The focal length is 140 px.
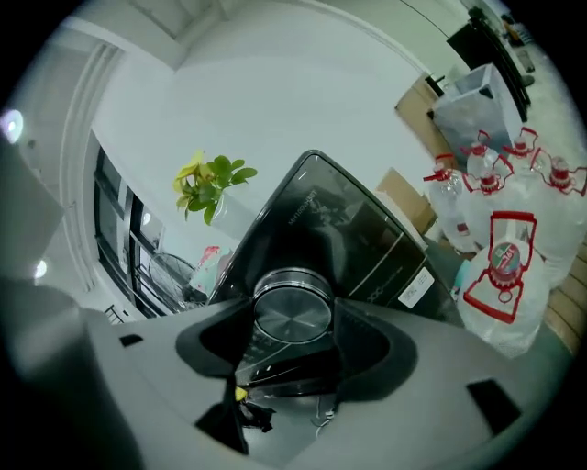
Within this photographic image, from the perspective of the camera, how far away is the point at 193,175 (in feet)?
0.50

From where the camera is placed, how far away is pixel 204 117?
695 millimetres

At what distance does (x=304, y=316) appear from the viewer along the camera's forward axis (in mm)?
90

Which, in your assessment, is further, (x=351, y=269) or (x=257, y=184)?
(x=257, y=184)

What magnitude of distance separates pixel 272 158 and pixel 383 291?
2.873 feet

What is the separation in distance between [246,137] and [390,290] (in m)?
0.99

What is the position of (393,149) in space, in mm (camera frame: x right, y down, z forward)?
(641, -536, 693)

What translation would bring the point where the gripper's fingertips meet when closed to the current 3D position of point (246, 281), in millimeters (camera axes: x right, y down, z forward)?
(-32, -12, 3)

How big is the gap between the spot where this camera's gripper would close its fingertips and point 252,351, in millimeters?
100

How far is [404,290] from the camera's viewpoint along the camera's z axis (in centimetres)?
10.2

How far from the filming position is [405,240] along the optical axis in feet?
0.30

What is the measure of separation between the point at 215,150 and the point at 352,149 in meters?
0.88

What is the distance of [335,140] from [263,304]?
0.91 meters

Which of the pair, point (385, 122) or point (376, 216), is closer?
point (376, 216)

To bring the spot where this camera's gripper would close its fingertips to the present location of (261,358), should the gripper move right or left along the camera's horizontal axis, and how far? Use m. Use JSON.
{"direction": "left", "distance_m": 0.031}

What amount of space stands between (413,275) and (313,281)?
3.70 inches

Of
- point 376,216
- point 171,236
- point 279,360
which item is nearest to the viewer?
point 376,216

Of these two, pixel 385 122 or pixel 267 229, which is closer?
pixel 267 229

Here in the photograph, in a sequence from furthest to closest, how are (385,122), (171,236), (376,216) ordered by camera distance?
1. (171,236)
2. (385,122)
3. (376,216)

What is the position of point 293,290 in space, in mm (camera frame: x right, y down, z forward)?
(1, 38, 87)

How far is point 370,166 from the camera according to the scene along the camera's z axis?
2.450 feet

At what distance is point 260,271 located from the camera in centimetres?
10.6

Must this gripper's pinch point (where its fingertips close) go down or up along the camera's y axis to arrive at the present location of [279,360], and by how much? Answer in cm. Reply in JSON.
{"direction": "down", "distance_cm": 10.2}

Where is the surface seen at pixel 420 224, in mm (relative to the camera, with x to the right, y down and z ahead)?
(877, -58, 752)

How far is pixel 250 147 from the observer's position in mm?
769

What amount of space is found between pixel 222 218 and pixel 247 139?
825 millimetres

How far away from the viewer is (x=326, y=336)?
0.412 feet
